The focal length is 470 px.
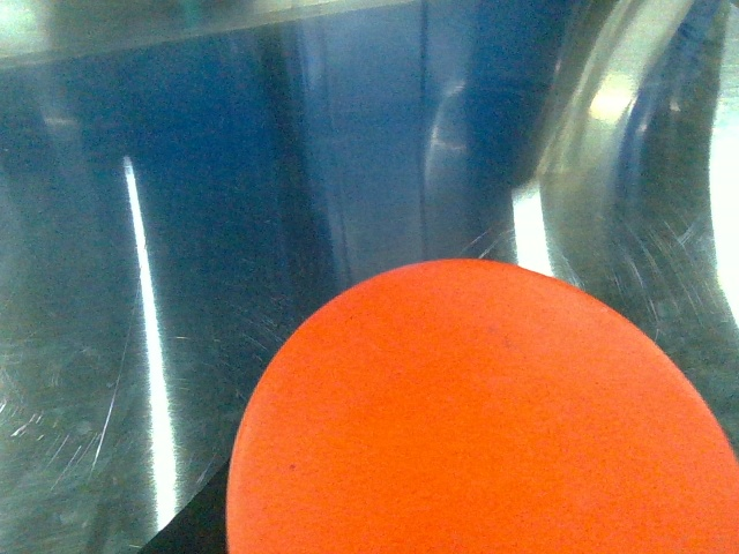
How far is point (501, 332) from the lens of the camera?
6.5 cm

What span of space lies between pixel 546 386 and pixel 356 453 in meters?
0.027

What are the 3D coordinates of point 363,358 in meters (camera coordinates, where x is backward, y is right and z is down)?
(-0.065, -0.002, 0.010)

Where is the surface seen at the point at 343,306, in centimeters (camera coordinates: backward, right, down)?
(-7.1, -0.5, 0.3)

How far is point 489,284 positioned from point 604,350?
0.018m

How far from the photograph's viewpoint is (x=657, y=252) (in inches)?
8.83

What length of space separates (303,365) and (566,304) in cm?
3.9

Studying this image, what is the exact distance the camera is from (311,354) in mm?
67

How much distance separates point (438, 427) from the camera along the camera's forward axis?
0.060 metres

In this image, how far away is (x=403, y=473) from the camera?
2.28 inches

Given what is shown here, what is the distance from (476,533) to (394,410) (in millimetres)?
17

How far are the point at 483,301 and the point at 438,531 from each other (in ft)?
0.102

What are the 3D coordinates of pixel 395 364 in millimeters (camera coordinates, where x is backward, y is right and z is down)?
(-64, 2, 11)

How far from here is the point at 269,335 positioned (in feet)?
0.691

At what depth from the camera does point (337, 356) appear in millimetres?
66

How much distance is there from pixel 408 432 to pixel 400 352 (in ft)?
0.035

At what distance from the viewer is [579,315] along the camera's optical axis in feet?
0.222

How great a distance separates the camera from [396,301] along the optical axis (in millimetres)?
70
